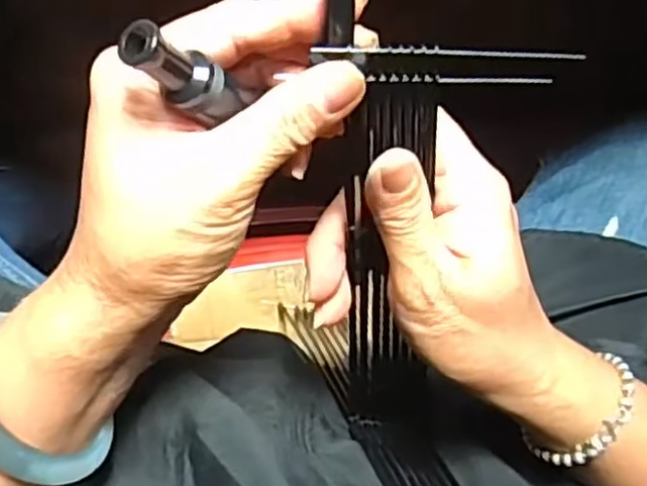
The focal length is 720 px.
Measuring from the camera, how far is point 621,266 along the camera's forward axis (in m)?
0.503

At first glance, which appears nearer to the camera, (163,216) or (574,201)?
(163,216)

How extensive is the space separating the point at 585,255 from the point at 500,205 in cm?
27.6

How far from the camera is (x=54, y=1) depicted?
0.713 m

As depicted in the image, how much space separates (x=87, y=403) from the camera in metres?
0.256

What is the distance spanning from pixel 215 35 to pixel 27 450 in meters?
0.149

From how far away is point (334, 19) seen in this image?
21.0 cm

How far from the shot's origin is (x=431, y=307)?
0.254m

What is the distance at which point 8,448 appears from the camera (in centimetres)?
24.4

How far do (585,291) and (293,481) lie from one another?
0.310m

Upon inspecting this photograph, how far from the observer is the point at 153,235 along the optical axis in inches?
8.40

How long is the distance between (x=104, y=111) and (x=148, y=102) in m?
0.015

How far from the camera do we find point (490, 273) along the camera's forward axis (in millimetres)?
254

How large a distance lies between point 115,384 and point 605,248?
367mm

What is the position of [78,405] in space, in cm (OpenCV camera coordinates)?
(-8.4, 5.5, 25.4)

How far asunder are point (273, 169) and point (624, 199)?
1.257 feet

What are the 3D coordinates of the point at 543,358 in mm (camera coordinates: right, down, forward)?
(81, 41, 272)

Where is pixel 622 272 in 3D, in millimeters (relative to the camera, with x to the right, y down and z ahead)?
(206, 18, 503)

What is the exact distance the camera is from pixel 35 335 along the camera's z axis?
0.768ft
